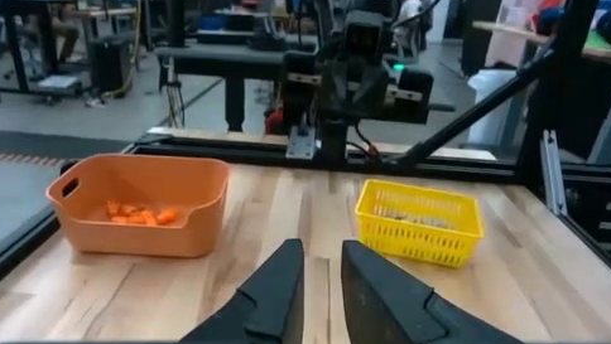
Query: Can you measure pixel column 525, row 30 to the orange bin @ column 81, row 195? Reply in plain English.
Result: The straight-line distance between pixel column 525, row 30 and the orange bin @ column 81, row 195 is 284.8 cm.
Query: Which one is closer to the lens, pixel column 157, row 103 or the yellow bin @ column 378, row 227, in this image? Reply in plain English.
Result: Between the yellow bin @ column 378, row 227 and pixel column 157, row 103, the nearer to the camera turns out to be the yellow bin @ column 378, row 227.
Query: Please tell me the depth of pixel column 59, row 83 as seen from the camera. Reply in plain English.
Result: In this image, the depth of pixel column 59, row 83 is roughly 410.2 cm.
Query: Report the depth value at the orange bin @ column 81, row 195. Reply in plain English.
Result: From where the picture was taken, the orange bin @ column 81, row 195 is about 52.5 cm away.
Query: What depth does the camera see pixel column 275, row 271 at? Reply in plain English.
Result: The camera sees pixel column 275, row 271 at a depth of 8.4 cm.
